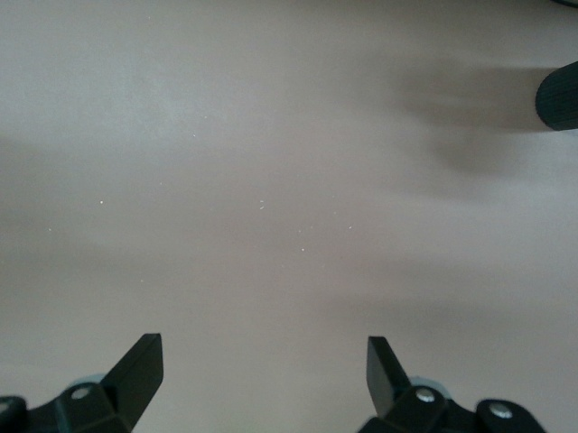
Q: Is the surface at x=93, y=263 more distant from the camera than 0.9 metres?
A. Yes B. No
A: B.
